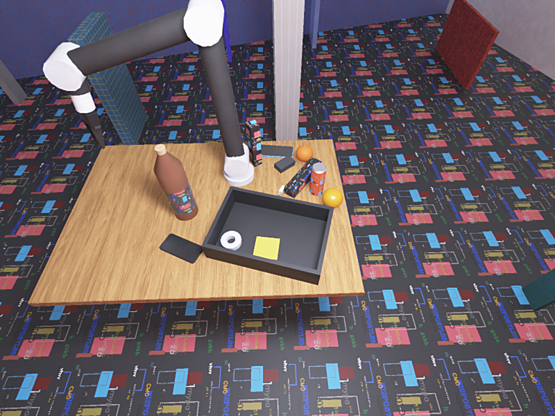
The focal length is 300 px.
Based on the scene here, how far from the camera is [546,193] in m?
2.103

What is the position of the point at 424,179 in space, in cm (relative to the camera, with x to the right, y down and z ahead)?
(106.6, -20.8, 219.5)

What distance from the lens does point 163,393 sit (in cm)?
140.7

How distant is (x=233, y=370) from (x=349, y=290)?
86.0cm

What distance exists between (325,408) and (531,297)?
4.075 feet

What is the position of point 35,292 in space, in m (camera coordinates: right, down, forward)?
(-0.755, 0.263, 0.947)

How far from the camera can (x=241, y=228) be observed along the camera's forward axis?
3.540 feet

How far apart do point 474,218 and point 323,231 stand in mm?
1453

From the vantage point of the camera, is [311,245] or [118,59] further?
[311,245]

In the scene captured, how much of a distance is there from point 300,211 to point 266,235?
14.9 cm

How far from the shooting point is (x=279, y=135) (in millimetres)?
2105

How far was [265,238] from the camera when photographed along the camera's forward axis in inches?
41.06

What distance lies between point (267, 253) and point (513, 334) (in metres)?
1.432

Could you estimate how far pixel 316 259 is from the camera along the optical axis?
1001mm

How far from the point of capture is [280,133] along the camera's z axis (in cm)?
209.1

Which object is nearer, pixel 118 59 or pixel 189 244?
pixel 118 59

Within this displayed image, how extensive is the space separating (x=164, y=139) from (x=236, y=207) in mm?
1668

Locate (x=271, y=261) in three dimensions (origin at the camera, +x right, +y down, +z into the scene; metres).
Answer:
(-0.018, 0.161, 0.920)

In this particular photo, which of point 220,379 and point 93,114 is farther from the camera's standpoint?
point 220,379

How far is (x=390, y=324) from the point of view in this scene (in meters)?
1.581

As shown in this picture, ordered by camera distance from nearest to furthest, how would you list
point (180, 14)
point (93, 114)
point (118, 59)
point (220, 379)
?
point (180, 14) < point (118, 59) < point (93, 114) < point (220, 379)

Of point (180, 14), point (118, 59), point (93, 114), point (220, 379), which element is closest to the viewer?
point (180, 14)

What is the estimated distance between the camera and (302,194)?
117.4 centimetres
